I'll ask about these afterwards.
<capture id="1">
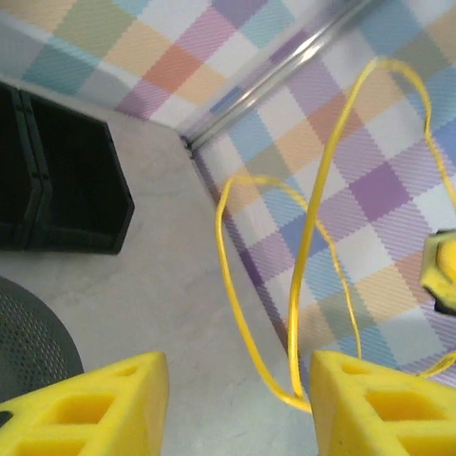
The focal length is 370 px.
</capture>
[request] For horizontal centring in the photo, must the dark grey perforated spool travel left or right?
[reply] Right.
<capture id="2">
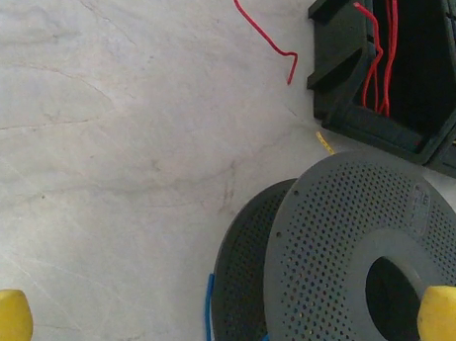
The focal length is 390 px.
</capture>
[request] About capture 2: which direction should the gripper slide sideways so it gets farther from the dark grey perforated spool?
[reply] Left.
